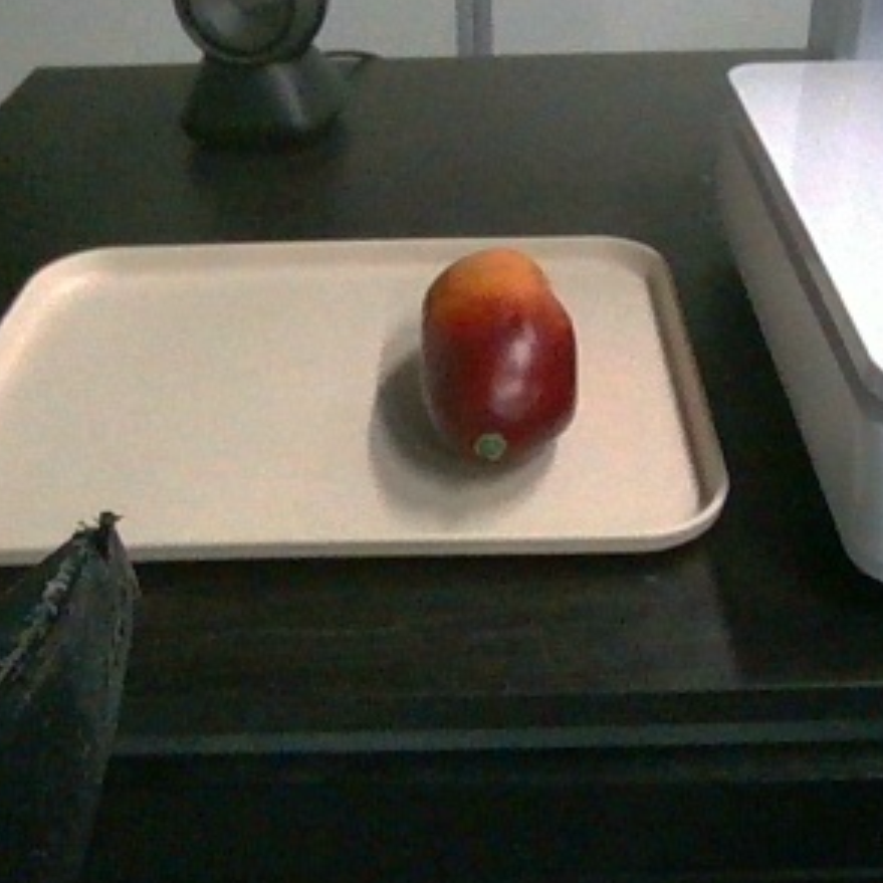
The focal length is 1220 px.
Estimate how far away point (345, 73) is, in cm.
84.0
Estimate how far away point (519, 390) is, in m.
0.428
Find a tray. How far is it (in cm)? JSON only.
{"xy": [179, 399], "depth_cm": 49.8}
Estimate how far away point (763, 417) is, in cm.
48.0
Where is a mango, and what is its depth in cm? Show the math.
Position in the image: (501, 357)
Edges: (420, 357), (577, 357)
Apparent span = 577 - 420 = 157 px
Physical span ≈ 5.7 cm
Distance = focal length * physical span / apparent span = 1220 * 5.7 / 157 = 44.3 cm
